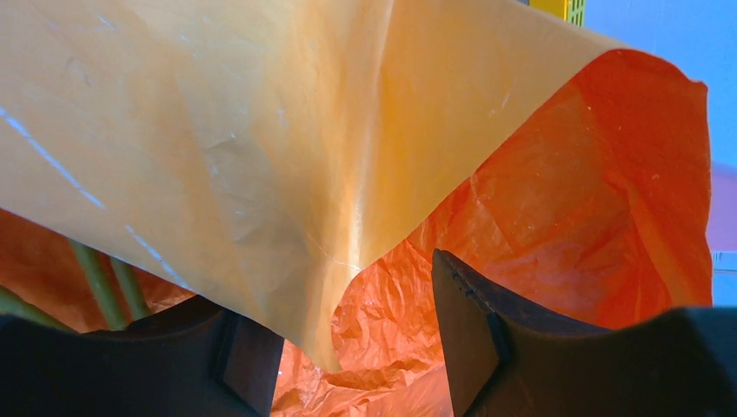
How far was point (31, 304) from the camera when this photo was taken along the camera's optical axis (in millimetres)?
107

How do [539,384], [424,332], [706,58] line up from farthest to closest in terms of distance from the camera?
1. [706,58]
2. [424,332]
3. [539,384]

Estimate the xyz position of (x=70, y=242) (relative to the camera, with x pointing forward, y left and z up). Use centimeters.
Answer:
(11.1, 8.9, -1.0)

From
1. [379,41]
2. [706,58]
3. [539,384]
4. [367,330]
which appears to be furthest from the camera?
[706,58]

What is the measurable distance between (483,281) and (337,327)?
0.406 ft

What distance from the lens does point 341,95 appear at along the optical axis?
170mm

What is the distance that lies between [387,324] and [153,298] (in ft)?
0.49

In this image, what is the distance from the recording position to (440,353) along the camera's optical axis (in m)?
0.28

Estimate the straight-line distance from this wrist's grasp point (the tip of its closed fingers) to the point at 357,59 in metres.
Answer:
0.09

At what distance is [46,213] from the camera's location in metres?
0.10

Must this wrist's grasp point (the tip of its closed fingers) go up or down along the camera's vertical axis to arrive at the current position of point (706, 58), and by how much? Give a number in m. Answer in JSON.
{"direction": "up", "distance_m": 0.183}

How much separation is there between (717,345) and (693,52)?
0.53 meters

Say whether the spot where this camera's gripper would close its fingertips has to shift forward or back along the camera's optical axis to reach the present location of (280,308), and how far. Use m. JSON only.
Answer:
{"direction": "back", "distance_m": 0.026}

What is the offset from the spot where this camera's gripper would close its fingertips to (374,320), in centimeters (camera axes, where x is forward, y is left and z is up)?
(8.5, -0.7, -5.1)

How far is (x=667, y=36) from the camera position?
1.305 feet

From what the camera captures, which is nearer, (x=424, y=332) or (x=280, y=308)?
(x=280, y=308)

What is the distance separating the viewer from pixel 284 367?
186 millimetres

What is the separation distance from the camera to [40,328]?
0.04 metres

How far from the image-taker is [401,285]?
0.25m

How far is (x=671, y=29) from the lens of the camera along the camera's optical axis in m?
0.39

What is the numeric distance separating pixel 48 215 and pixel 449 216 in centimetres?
20.1

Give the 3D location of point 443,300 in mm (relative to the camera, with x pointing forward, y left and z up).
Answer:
(126, -25, -30)

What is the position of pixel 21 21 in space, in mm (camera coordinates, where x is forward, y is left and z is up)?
(96, 89, 48)

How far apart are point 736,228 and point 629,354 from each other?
0.23 meters

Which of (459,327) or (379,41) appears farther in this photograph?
(379,41)

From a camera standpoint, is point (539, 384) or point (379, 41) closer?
point (539, 384)
